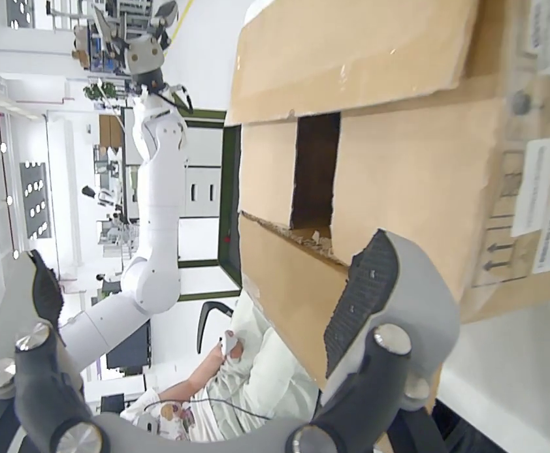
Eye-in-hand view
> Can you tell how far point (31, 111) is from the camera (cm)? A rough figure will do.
537 cm
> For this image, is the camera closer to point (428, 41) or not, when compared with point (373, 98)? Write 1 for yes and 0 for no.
1
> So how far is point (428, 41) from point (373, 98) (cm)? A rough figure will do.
4 cm
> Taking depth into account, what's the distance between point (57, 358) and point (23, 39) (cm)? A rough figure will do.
646 cm
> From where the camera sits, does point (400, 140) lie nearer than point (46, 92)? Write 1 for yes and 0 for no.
1
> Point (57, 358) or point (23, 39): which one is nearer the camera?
point (57, 358)
